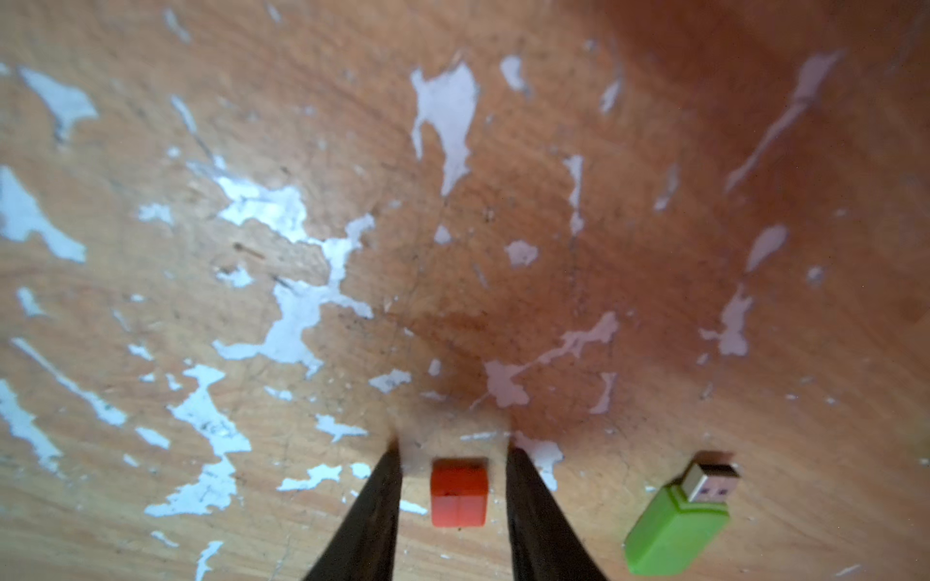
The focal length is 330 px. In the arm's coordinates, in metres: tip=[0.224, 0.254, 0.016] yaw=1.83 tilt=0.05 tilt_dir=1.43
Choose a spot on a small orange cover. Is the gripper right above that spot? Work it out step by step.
Small orange cover: at (460, 475)
Where the gripper would land: (457, 468)
Offset right in the image: about 0.001 m
Offset up in the image: about -0.003 m
Image right, in the arm's axes = (cos(yaw), sin(yaw)) = (cos(1.83), sin(1.83)) = (-0.256, 0.967)
Image up, in the arm's axes = (-sin(yaw), cos(yaw)) = (-0.967, -0.256)
Move = offset right * image right + offset up * image up = 0.001 * (-0.256, 0.967) + (-0.003) * (-0.967, -0.256) = (0.003, 0.002) m
Target = tip + move = (0.224, 0.254) + (0.003, 0.002) = (0.227, 0.256) m
Length of the move = sqrt(0.003^2 + 0.002^2) = 0.004 m
Lined up (within 0.02 m)? 0.004 < 0.02, so yes
